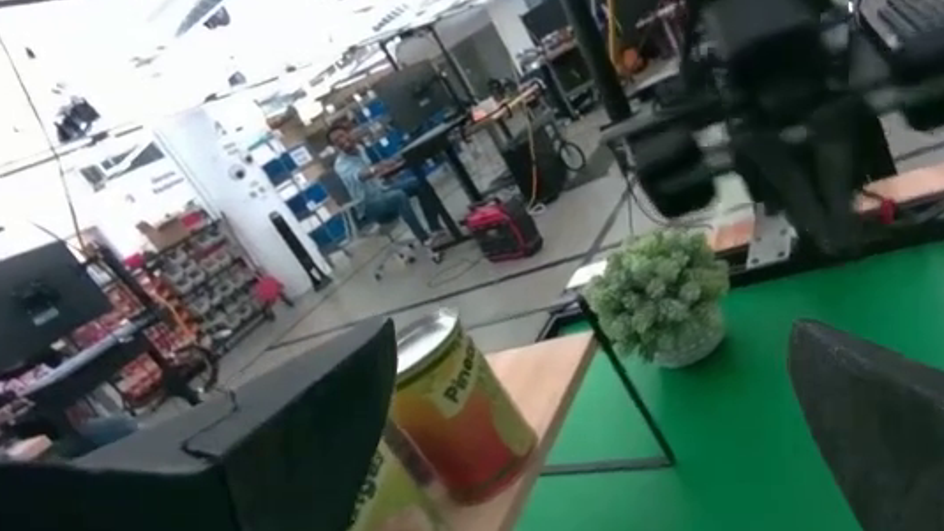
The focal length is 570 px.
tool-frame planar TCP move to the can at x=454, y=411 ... left: 6.0 cm, down: 14.2 cm
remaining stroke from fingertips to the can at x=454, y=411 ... 17.1 cm
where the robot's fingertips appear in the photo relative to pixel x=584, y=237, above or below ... below
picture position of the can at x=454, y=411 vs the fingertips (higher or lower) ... lower
